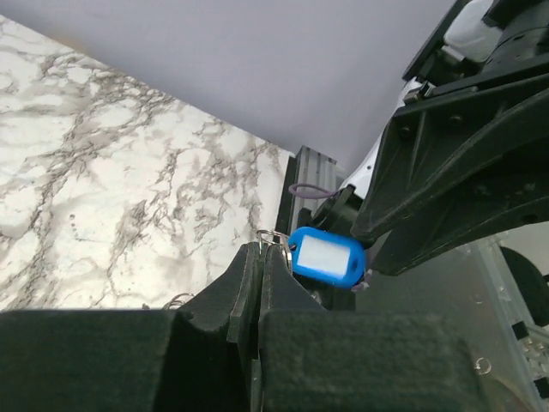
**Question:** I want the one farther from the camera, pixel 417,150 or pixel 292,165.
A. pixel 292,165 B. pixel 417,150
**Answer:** A.

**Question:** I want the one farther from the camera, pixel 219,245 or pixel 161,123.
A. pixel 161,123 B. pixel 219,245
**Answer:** A.

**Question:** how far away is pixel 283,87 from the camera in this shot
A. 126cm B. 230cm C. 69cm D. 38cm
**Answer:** C.

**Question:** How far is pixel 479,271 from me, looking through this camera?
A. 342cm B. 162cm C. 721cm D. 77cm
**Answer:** D.

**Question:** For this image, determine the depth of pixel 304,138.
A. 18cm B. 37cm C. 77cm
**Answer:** C.

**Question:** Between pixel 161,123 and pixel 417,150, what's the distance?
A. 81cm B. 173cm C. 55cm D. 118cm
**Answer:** C.

